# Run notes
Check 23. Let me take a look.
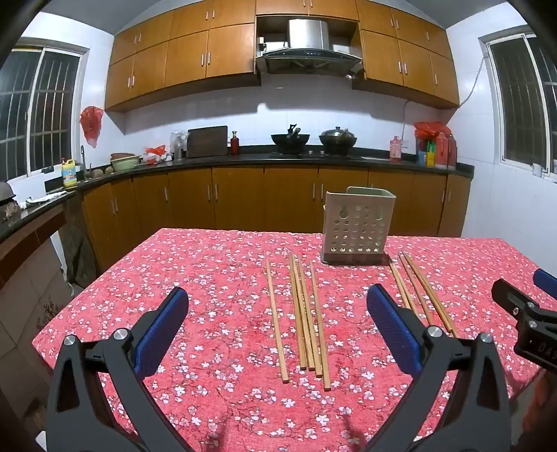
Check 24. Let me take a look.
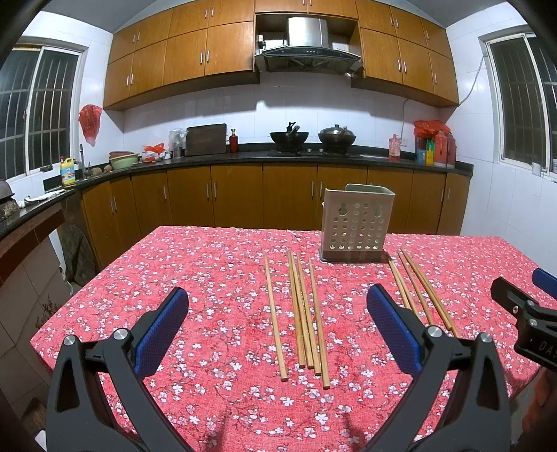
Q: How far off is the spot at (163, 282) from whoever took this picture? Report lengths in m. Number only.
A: 0.33
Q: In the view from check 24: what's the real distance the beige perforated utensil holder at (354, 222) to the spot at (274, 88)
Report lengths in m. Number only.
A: 1.88
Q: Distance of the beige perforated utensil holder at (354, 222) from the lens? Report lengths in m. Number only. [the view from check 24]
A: 0.38
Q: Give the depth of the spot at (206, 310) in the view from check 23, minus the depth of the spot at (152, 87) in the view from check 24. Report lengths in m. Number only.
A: -1.09
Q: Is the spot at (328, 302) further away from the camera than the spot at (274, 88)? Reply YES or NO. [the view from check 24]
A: NO
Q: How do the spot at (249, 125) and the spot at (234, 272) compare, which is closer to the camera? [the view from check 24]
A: spot at (234, 272)
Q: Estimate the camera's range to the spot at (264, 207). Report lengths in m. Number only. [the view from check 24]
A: 1.55
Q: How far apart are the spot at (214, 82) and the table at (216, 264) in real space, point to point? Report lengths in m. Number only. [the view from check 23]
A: 1.78
